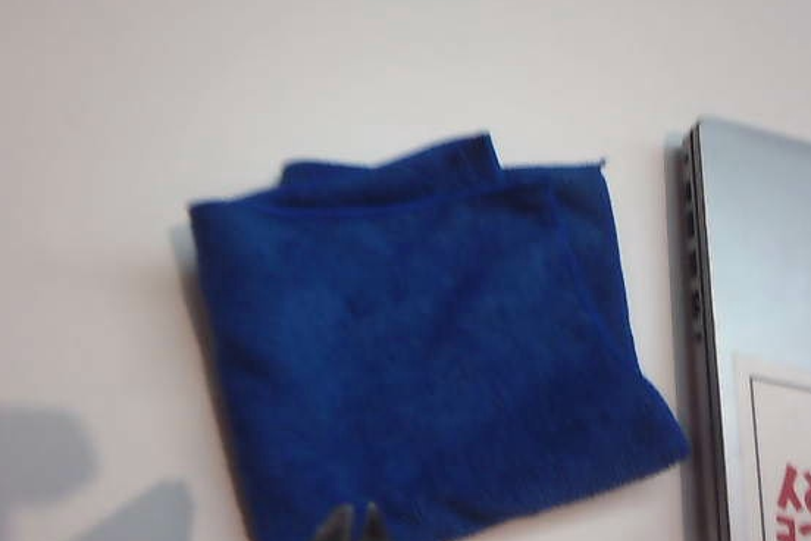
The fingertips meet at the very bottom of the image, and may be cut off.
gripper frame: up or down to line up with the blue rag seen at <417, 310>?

It's down in the gripper's frame.

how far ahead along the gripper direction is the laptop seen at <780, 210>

Estimated 23.4cm.

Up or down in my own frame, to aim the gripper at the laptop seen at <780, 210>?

Shift down.

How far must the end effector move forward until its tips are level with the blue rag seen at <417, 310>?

Around 15.8cm to go.

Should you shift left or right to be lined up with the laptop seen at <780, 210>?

Right, judging by the image.

